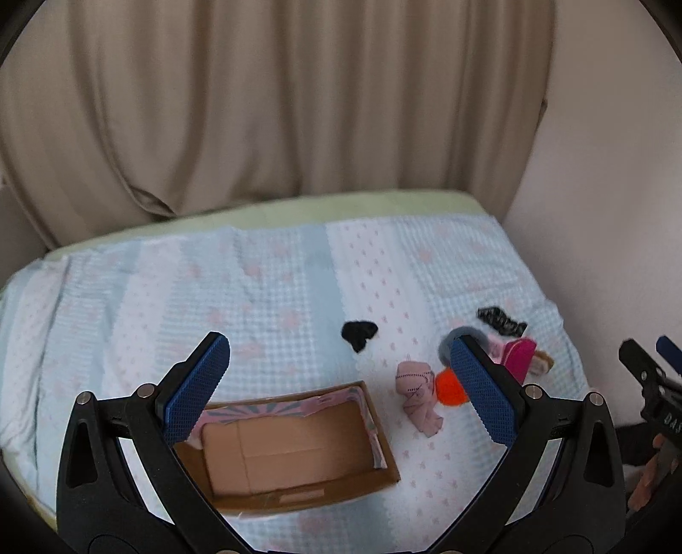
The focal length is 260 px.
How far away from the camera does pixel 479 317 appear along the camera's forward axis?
0.546 meters

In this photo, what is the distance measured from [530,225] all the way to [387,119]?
0.630 m

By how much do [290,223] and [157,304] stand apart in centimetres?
46.0

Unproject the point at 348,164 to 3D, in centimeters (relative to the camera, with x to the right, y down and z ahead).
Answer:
(2.6, -31.9, 79.9)

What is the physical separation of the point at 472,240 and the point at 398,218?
0.249m

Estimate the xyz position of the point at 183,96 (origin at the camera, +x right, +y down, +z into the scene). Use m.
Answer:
(-0.403, -0.435, 0.484)

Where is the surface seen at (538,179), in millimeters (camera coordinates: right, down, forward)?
(685, -295, 681)

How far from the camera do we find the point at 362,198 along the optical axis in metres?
0.891

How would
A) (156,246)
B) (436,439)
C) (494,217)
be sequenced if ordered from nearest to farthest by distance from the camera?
(436,439), (156,246), (494,217)

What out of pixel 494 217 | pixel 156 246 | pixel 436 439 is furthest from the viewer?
pixel 494 217

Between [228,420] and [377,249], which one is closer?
[228,420]

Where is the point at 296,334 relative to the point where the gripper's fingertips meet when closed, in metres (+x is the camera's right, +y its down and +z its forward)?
(-0.092, 0.114, 0.410)

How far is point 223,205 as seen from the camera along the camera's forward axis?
0.752 metres

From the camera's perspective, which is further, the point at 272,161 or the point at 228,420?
the point at 272,161

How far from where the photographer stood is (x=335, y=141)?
0.711m

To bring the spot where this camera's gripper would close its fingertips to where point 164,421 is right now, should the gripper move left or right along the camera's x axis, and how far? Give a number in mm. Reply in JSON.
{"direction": "left", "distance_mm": 57}

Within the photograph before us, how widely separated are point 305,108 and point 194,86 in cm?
32.2

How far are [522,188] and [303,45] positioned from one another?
867mm

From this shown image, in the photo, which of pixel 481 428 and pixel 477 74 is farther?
pixel 477 74

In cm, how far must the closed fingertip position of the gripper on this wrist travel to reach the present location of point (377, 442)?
32.2

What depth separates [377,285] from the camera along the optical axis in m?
0.636

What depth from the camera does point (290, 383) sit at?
46.3cm

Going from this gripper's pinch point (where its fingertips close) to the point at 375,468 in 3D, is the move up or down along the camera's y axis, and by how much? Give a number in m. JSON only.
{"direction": "down", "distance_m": 0.309}

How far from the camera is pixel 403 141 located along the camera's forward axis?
74.7cm

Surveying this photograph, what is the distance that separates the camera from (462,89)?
615mm

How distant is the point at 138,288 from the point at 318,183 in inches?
25.47

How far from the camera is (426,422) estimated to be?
0.398 meters
